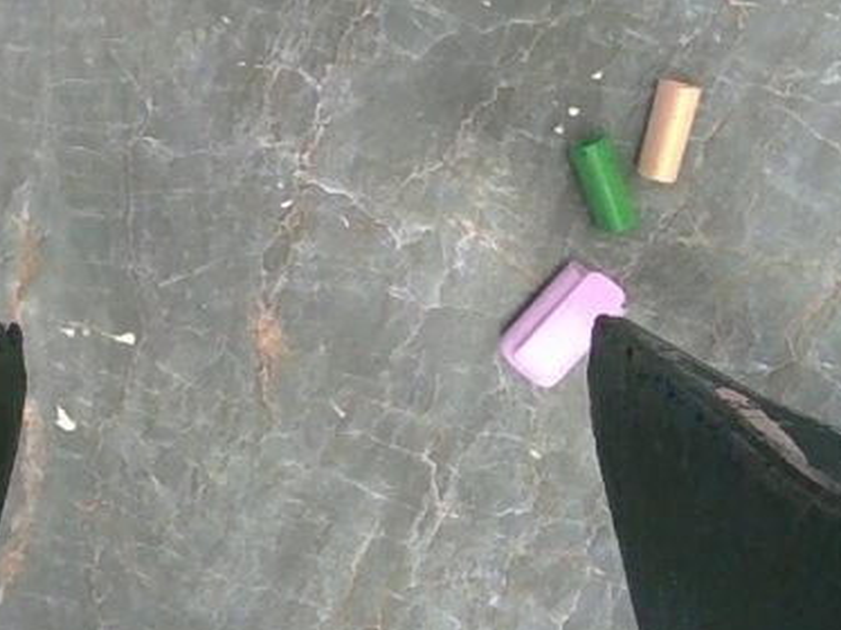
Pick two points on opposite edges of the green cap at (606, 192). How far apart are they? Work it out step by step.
Actual size ≈ 3.3 cm
Edge pixels: (587, 135), (620, 233)
Apparent size = sqrt((620 - 587)^2 + (233 - 135)^2) = 103 px
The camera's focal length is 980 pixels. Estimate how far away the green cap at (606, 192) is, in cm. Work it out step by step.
Depth = focal length * actual size / apparent size = 980 * 3.3 / 103 = 31.4 cm
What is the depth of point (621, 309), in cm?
32.2
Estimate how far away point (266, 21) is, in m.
0.330
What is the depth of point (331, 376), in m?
0.356
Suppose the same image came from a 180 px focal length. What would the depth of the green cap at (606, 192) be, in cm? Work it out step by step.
Depth = focal length * actual size / apparent size = 180 * 3.3 / 103 = 5.8 cm
